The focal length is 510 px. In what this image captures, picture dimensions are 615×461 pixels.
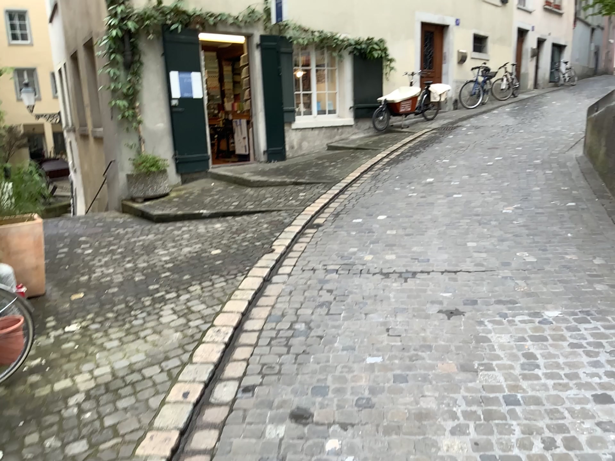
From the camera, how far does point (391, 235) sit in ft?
16.4

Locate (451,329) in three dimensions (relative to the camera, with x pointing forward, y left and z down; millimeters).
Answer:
(3107, -907, 597)

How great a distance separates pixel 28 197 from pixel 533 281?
13.1ft

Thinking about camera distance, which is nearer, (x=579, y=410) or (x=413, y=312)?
(x=579, y=410)

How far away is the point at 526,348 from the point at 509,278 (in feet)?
3.39

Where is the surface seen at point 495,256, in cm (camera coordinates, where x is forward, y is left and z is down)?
(420, -158, 21)

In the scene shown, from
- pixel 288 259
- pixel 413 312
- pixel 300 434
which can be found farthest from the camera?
pixel 288 259

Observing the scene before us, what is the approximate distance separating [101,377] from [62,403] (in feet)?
0.85

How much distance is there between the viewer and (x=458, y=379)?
259cm

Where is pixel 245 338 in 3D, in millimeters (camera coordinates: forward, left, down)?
(3189, 357, 673)

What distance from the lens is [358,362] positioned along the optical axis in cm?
283

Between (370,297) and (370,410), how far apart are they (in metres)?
1.32

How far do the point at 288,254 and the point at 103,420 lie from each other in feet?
8.31

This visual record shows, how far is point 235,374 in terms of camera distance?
2.80 meters

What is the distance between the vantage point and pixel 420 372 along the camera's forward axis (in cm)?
268

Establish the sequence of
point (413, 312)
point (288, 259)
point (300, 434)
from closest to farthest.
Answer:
point (300, 434), point (413, 312), point (288, 259)

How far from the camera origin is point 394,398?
2482mm

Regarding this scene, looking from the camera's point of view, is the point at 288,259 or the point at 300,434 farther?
the point at 288,259

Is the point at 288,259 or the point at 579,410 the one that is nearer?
the point at 579,410

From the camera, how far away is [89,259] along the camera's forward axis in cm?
496

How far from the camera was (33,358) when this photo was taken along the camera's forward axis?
3.11m

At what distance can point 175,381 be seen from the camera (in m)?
2.70

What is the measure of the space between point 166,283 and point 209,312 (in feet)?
2.56
